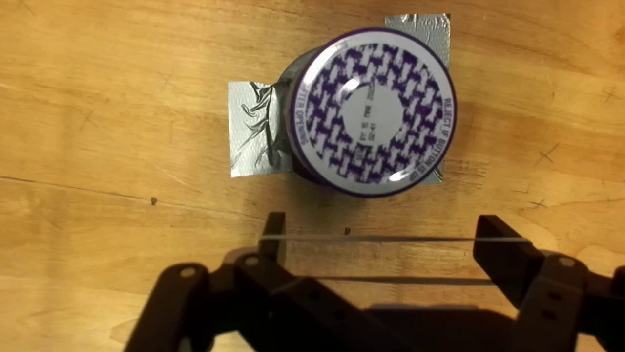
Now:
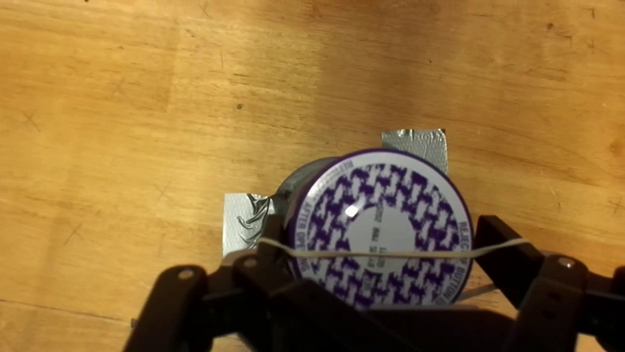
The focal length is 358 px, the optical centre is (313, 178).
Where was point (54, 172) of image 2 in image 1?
[57, 59]
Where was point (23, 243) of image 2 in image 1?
[40, 129]
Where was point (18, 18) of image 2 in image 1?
out of view
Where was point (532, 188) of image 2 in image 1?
[530, 77]
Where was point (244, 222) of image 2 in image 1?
[248, 110]
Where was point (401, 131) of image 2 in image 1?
[405, 16]
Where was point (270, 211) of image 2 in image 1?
[273, 99]
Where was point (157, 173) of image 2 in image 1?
[160, 61]
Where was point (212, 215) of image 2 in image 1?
[217, 103]
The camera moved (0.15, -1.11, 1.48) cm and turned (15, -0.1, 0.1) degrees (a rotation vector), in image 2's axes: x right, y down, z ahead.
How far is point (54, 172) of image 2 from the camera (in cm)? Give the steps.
In image 1: (57, 59)
Lens distortion: small
With the camera's turn undone = (57, 59) rotated by (-15, 0.1, -0.1) degrees = (70, 157)
Parallax in x = 70 − 54 = 16 px
Pixels from centre = 70 − 313 = -243 px
Depth = (focal length × move right − pixels from centre × move ahead) / parallax = (358 × 0.15 − (-243) × 1.48) / 16 = (53.7 − (-359.64)) / 16 = 413.34 / 16 = 25.8 cm
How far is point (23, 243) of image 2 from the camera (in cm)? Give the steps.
In image 1: (40, 129)
Lens distortion: small
With the camera's turn undone = (40, 129) rotated by (-15, 0.1, -0.1) degrees = (41, 224)
Parallax in y = 224 − 243 = -19 px
Pixels from centre = 224 − 178 = 46 px
Depth = (focal length × move down − pixels from centre × move ahead) / parallax = (358 × (-1.11) − 46 × 1.48) / (-19) = (-397.38 − 68.08) / (-19) = -465.46 / (-19) = 24.5 cm
